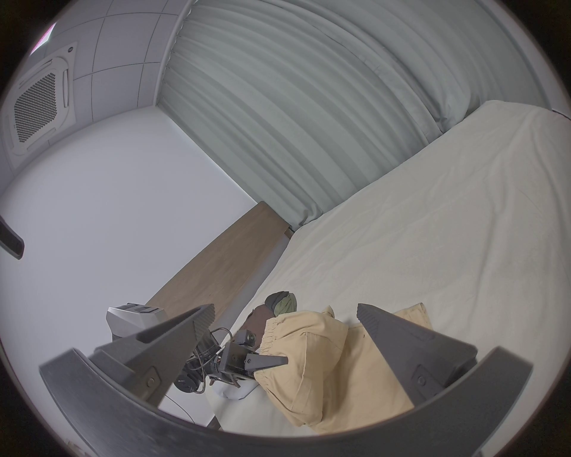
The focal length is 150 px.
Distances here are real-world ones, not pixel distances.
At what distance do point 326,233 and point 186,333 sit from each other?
94.4cm

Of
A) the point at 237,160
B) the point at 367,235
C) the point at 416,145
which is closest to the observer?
the point at 367,235

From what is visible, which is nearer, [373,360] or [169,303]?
[373,360]

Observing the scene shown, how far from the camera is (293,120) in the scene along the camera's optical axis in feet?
3.301

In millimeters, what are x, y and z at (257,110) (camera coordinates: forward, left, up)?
(1024, 221, 937)

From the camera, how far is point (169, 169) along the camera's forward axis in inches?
46.47

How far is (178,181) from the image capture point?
3.903ft

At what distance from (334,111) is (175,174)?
1.409 meters

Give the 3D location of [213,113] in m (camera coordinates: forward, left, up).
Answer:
(1.180, 0.682, 1.103)

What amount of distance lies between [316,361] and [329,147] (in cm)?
117.8

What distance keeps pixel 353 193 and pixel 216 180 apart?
128.6 centimetres

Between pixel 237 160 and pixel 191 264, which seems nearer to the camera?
pixel 191 264

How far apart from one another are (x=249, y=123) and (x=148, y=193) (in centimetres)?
102.9

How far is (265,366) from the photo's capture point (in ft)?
0.593

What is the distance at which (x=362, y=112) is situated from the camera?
779 mm

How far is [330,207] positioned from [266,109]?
0.962 meters

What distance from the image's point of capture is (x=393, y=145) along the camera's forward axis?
0.819 meters

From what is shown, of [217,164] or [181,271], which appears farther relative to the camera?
[217,164]

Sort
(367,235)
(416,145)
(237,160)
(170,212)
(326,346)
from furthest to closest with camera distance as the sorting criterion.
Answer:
(237,160) → (170,212) → (416,145) → (367,235) → (326,346)

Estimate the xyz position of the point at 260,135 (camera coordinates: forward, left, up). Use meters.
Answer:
(1.171, 0.203, 0.786)

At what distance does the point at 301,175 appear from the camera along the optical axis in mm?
1256

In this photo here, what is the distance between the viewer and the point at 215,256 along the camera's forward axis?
3.483 feet

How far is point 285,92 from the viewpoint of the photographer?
878 mm
